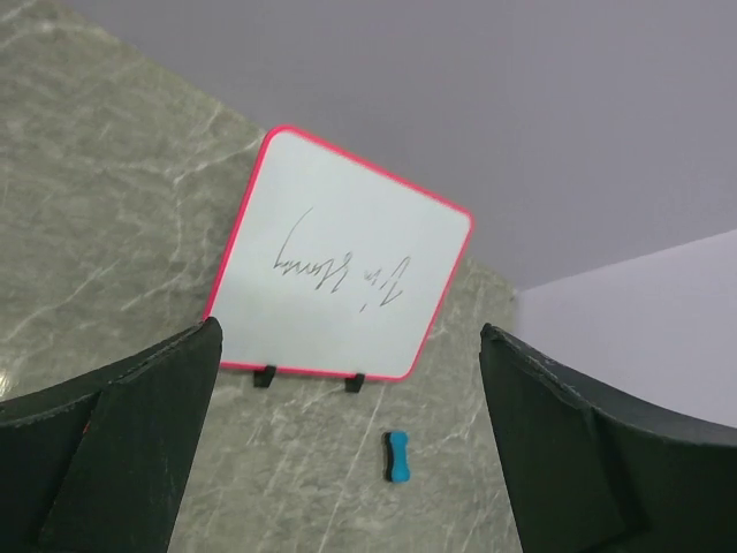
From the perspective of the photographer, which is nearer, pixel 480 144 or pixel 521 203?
pixel 480 144

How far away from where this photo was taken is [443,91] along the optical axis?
0.611 m

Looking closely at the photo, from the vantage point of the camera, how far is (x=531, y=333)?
106.4cm

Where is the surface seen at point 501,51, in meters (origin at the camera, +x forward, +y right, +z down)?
(0.547, 0.165, -0.279)

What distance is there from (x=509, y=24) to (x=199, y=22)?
0.373 metres

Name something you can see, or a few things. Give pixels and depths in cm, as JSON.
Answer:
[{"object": "table", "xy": [104, 173], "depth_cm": 51.5}, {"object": "whole whiteboard", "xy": [346, 271], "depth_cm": 57.5}, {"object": "eraser", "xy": [397, 456], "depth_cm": 66.9}]

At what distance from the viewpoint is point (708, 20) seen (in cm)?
49.0

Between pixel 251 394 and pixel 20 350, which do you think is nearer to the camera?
pixel 20 350

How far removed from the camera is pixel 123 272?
0.500 meters

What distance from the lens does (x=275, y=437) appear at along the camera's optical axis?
56.9 cm

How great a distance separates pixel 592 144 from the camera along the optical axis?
2.201 ft

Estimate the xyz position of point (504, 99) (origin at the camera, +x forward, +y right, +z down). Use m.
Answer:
(0.613, 0.189, -0.246)

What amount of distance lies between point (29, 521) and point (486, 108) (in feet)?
2.179

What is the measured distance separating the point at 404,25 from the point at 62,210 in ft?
1.432

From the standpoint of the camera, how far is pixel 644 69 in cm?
55.0

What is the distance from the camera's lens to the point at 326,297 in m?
0.571

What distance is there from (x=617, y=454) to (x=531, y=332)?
1.060 metres

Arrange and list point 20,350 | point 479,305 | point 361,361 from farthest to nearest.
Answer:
point 479,305
point 361,361
point 20,350
